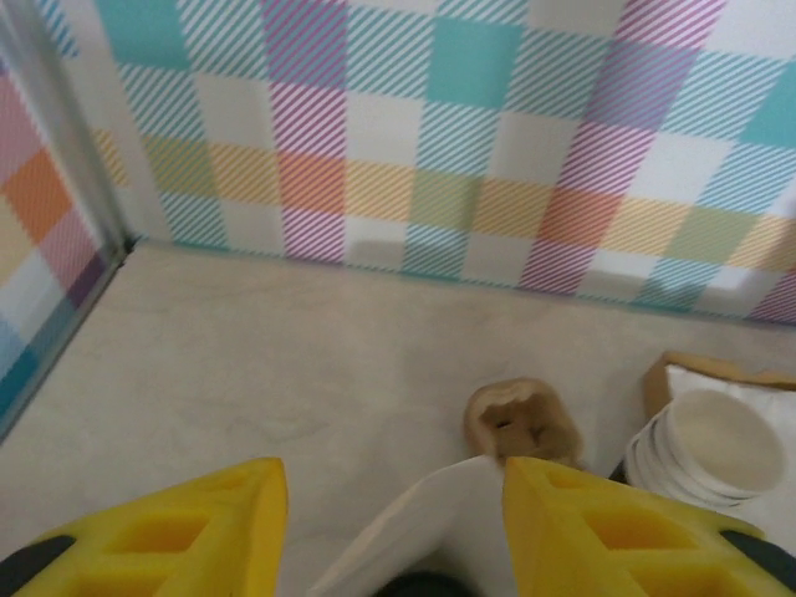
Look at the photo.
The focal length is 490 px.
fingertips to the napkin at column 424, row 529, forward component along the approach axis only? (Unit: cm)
14.1
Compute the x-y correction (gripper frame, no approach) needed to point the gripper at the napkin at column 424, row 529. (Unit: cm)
right: 2.1; down: 18.8
